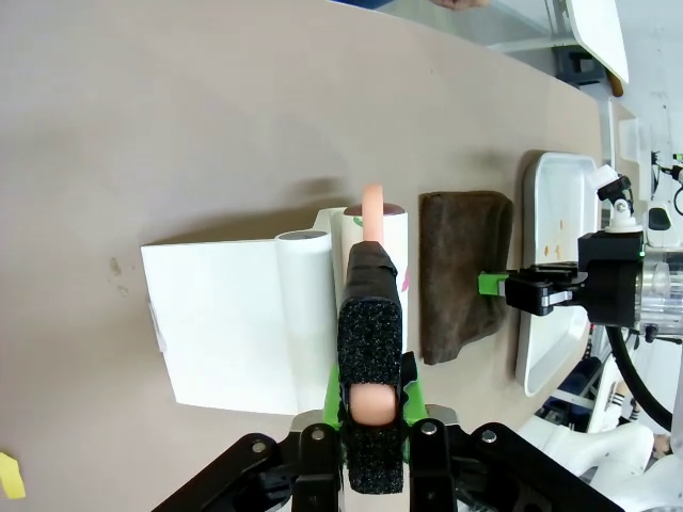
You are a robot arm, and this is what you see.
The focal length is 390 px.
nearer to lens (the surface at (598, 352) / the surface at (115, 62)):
the surface at (115, 62)
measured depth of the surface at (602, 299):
28.9 cm
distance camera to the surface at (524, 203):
45.7 cm
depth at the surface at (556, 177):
52.4 cm
